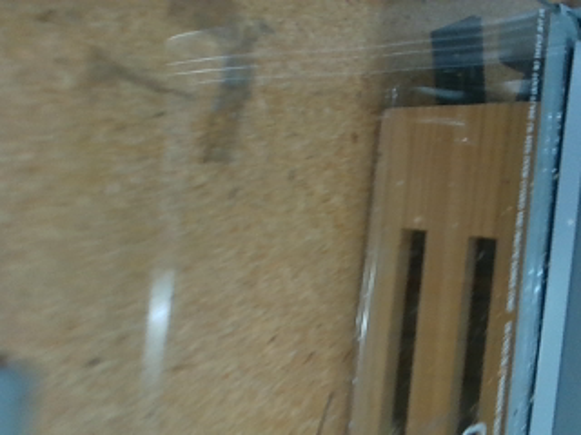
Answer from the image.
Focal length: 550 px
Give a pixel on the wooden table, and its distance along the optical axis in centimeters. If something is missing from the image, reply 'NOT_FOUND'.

<91, 272>, 13 cm

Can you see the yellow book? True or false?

False.

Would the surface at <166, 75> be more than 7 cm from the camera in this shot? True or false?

True.

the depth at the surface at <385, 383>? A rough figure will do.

~20 cm.

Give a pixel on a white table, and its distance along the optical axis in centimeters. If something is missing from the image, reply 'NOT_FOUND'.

NOT_FOUND

